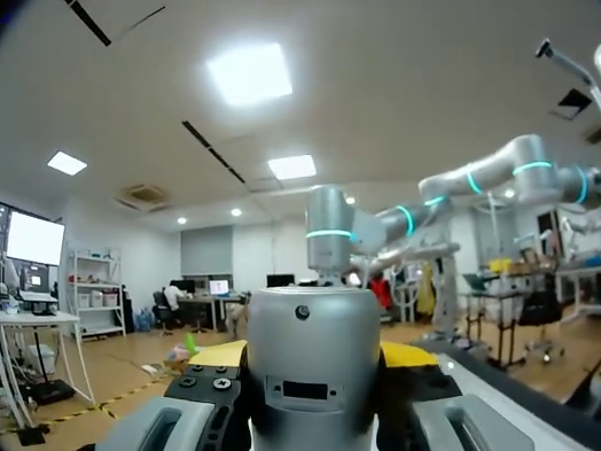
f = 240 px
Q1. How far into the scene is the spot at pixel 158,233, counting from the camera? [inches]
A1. Roughly 199.8 inches

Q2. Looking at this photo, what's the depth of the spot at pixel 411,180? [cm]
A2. Roughly 393.8 centimeters

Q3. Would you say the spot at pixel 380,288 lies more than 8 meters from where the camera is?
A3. No

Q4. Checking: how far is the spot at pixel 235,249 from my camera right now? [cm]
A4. Roughly 518.4 centimeters

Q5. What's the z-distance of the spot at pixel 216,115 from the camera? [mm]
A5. Roughly 2214 millimeters

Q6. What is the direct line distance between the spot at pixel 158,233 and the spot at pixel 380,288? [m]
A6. Roughly 4.963 meters

